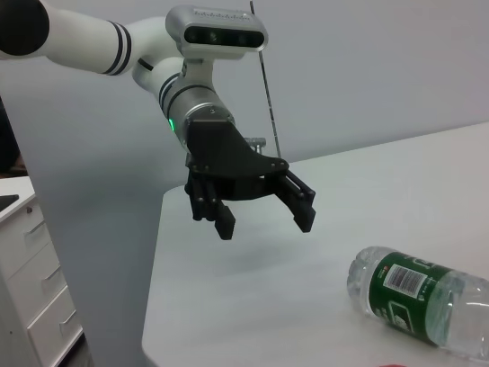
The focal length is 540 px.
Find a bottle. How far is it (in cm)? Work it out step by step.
Location: (451, 308)
Edges: (421, 339), (444, 267)
Span in the image = √((444 - 421)² + (339 - 267)²) = 76 px
Actual span ≈ 6.0 cm
Distance from the camera = focal length × actual span / span in the image = 540 × 6.0 / 76 = 42.6 cm
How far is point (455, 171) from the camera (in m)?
0.743
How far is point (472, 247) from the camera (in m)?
0.566
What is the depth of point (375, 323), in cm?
48.6
